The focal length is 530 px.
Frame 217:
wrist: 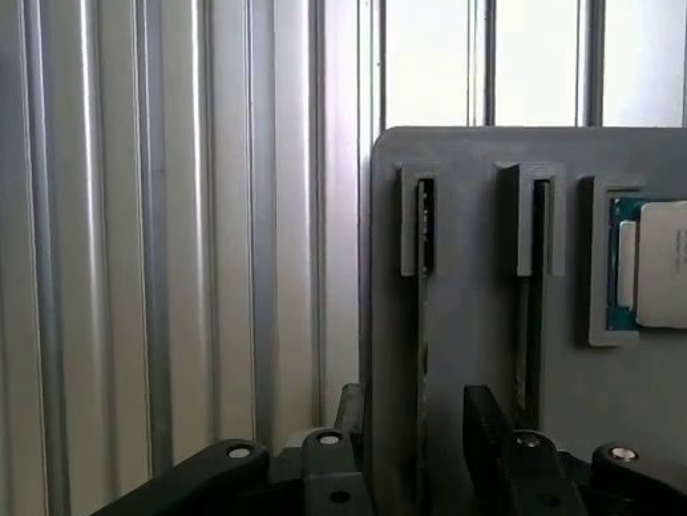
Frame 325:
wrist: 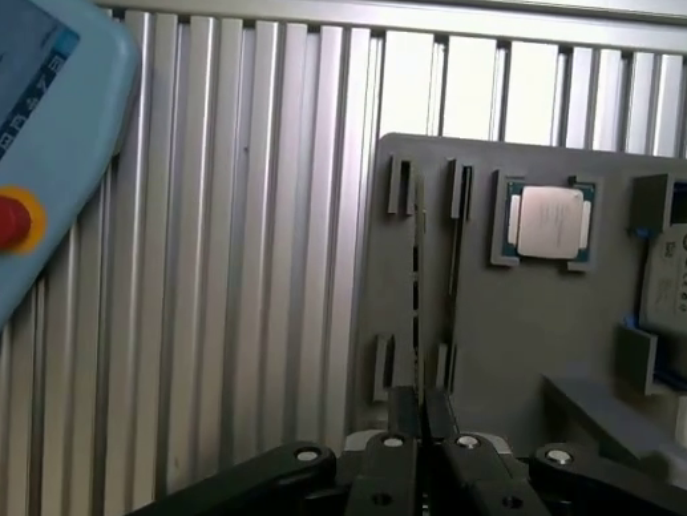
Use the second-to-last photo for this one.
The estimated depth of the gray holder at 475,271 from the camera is 18.3 centimetres.
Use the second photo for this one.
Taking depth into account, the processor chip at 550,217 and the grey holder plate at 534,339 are 7.7 centimetres apart.
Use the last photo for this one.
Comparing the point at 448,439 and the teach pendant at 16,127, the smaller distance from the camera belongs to the point at 448,439.
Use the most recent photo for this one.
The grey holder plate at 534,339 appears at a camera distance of 32.1 centimetres.
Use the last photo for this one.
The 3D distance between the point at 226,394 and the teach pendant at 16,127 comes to 19.5 centimetres.
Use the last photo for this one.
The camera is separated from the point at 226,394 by 33.6 centimetres.
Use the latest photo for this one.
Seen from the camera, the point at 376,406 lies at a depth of 32.8 centimetres.
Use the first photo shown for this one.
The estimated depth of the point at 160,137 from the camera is 19.7 centimetres.
